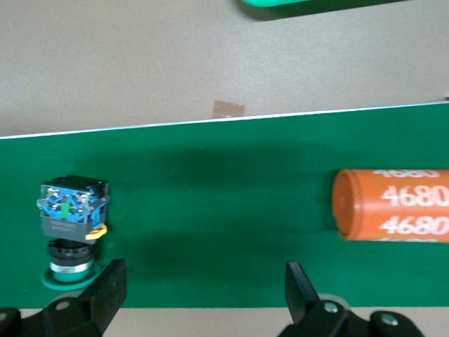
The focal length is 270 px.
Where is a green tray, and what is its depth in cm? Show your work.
Pixel: (219, 201)
Edge pixels: (223, 121), (225, 306)
Span in the image = sqrt((225 - 223)^2 + (306 - 121)^2) = 185 px
True span ≈ 14.6 cm
Depth = focal length * true span / span in the image = 270 * 14.6 / 185 = 21.3 cm
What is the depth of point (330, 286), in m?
0.204
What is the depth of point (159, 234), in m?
0.211
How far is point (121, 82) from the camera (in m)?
0.258
